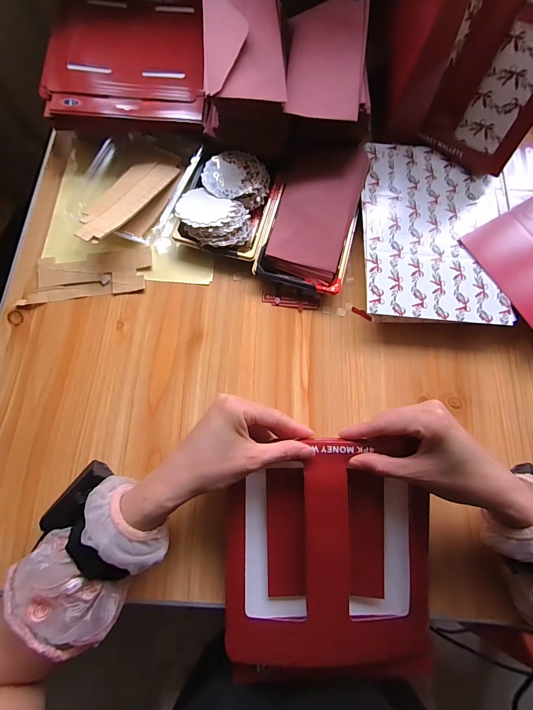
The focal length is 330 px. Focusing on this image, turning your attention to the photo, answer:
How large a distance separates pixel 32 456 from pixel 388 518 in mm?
385

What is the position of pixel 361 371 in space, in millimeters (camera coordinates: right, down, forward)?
(116, 20, 408)

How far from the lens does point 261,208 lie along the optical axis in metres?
0.45

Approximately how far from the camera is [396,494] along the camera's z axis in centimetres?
32.0

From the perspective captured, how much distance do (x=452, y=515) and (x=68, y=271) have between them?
542mm

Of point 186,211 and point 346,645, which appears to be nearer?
point 346,645

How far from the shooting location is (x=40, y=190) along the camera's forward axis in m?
0.46

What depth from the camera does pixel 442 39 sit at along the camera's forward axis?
362mm

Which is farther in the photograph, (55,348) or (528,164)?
(528,164)

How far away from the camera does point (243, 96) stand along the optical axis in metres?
0.39

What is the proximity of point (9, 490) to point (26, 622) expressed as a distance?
0.15 metres

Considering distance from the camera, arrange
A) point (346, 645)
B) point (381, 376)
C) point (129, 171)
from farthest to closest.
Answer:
point (129, 171) → point (381, 376) → point (346, 645)

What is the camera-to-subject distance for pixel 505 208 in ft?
1.44

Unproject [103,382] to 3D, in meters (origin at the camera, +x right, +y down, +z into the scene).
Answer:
(-0.193, 0.033, 0.396)

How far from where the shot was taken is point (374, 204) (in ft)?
1.44

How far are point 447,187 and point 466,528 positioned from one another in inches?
16.66

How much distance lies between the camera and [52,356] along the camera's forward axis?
15.87 inches

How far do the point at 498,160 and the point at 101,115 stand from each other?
0.51m

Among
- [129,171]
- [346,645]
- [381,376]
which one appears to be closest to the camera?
[346,645]

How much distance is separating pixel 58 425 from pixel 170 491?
190 mm

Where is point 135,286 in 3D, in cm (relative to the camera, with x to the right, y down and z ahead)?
(-16.9, -8.9, 42.8)

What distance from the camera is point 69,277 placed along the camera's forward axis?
428 millimetres

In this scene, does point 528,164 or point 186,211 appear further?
point 528,164
